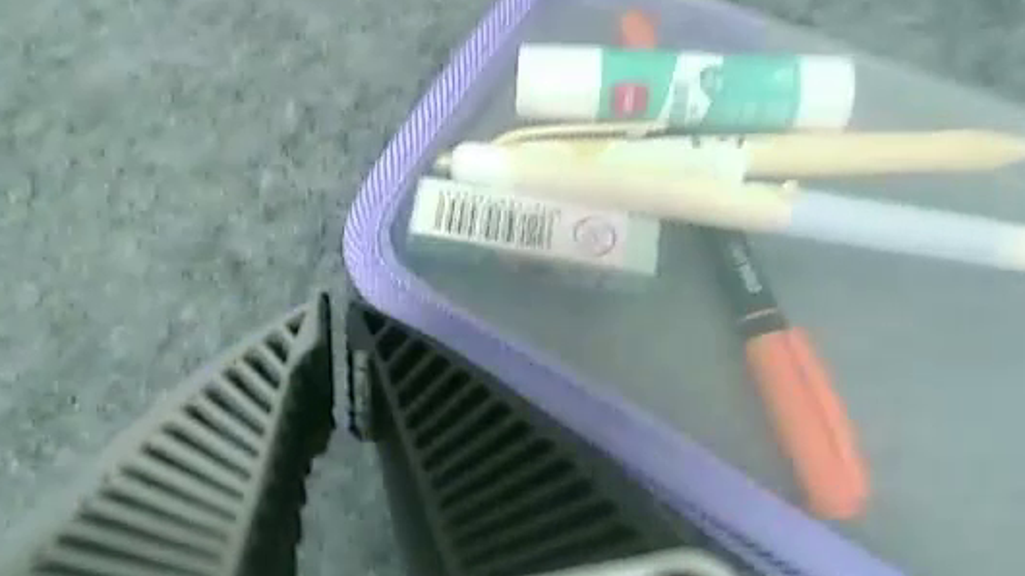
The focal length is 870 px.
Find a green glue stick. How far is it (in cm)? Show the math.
Pixel: (691, 91)
Opposite edges: (518, 82), (854, 96)
Size in the image = sqrt((854 - 518)^2 + (96 - 82)^2) = 336 px
Physical size: about 8.1 cm
Depth = focal length * physical size / size in the image = 870 * 8.1 / 336 = 21.0 cm
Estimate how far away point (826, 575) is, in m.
0.174
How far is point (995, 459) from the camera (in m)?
0.201
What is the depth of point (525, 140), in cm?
22.2
